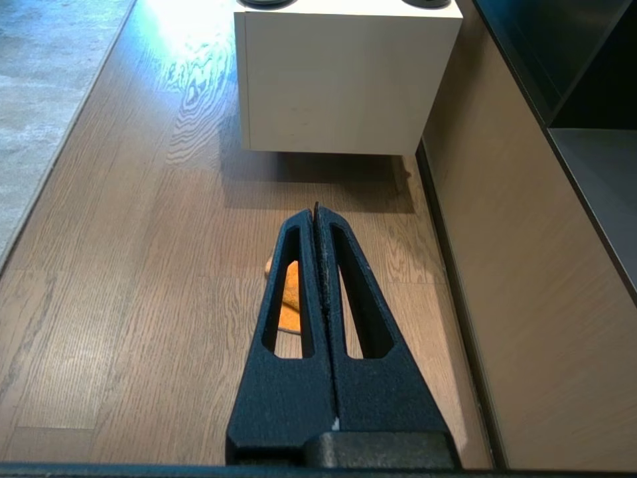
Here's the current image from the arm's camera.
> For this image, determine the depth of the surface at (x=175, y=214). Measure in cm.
~92.8cm.
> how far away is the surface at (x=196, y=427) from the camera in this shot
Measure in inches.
~26.2in.
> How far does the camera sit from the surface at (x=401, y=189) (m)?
~1.049m.
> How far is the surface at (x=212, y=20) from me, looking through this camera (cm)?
~147.1cm.
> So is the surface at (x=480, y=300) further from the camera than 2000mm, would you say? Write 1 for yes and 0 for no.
0
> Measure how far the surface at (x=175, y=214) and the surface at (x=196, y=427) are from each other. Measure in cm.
~46.2cm.
